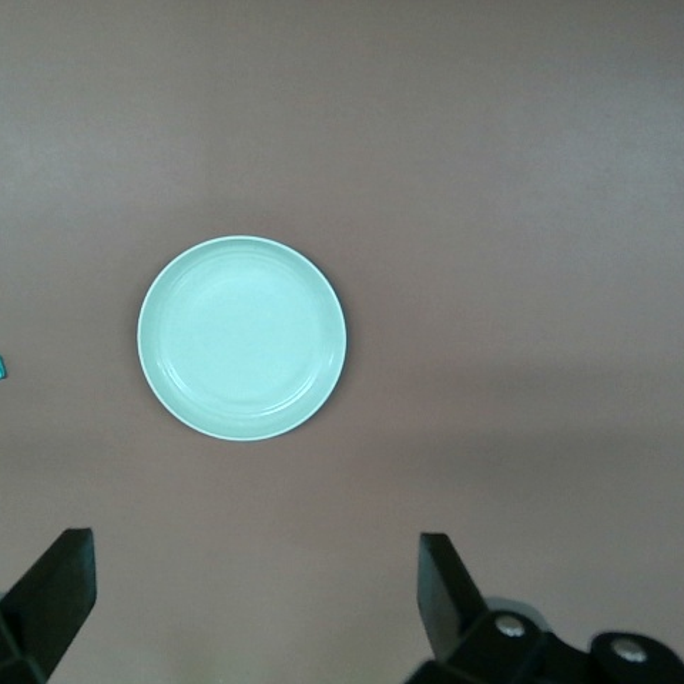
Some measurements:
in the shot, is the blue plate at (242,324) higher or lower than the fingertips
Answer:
The blue plate at (242,324) is higher in the shot.
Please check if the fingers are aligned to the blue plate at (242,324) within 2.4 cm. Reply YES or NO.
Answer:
NO.
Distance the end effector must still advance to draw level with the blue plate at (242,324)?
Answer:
38.8 cm in the pointing direction.
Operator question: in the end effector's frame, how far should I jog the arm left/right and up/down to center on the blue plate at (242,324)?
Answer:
It's 4.0 cm left and 3.5 cm up.
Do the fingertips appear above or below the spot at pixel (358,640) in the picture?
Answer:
The fingertips appear above the spot at pixel (358,640) in the picture.
